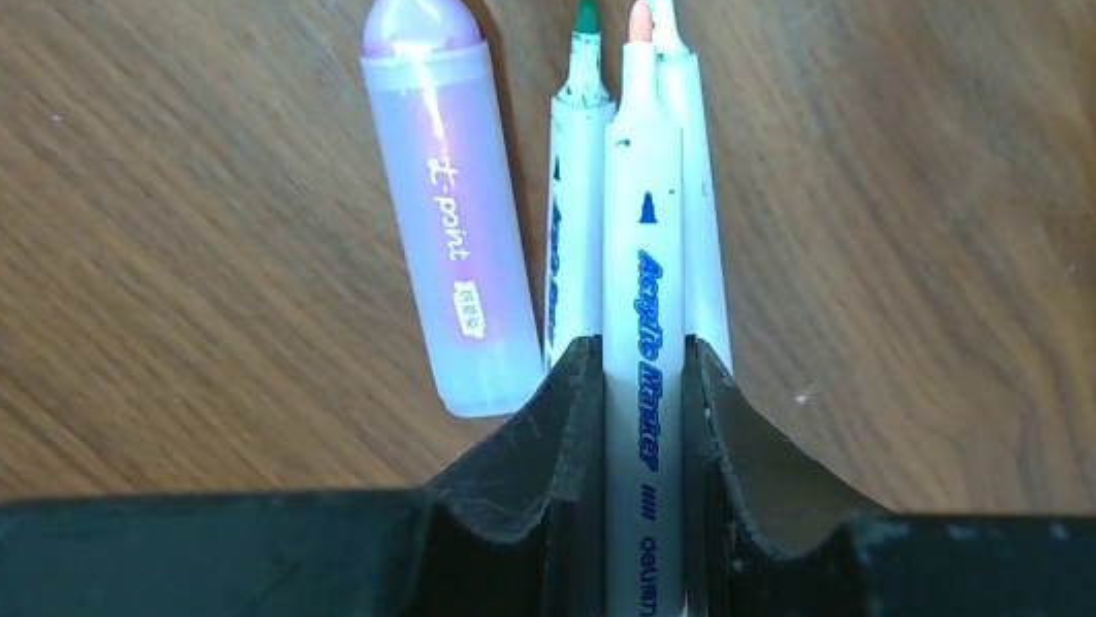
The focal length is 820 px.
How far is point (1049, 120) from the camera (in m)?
0.172
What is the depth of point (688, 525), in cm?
11.7
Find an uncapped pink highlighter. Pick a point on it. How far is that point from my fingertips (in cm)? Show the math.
Where the fingertips would meet: at (644, 354), depth ≈ 14.9 cm
Uncapped pink highlighter: at (446, 213), depth ≈ 15.8 cm
Ahead = object depth - fingertip depth = 15.8 - 14.9 = 0.9 cm
Right of the fingertips ≈ -3.8 cm
Down from the fingertips ≈ -2.6 cm
Distance = √(ahead² + right² + down²) = √(0.9² + (-3.8)² + (-2.6)²) = 4.7 cm
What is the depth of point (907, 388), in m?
0.196
